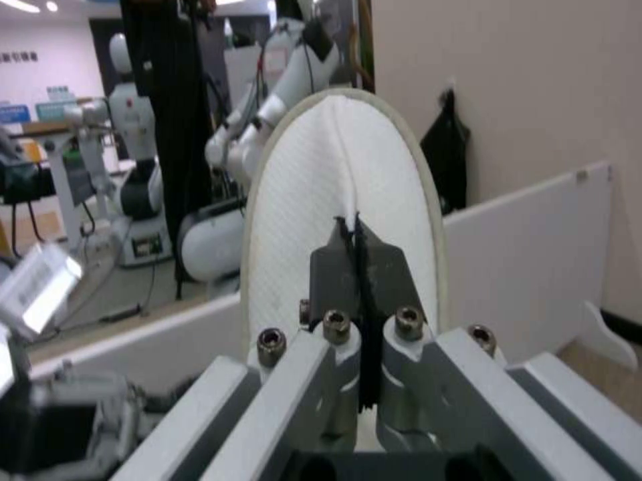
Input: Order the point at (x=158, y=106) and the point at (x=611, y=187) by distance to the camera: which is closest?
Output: The point at (x=611, y=187).
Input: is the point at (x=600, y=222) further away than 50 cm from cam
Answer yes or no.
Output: Yes.
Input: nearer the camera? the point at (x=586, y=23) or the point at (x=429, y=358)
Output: The point at (x=429, y=358).
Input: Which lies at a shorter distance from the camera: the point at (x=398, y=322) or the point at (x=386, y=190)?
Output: The point at (x=398, y=322).
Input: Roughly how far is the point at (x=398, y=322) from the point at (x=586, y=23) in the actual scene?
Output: Approximately 124.6 cm.
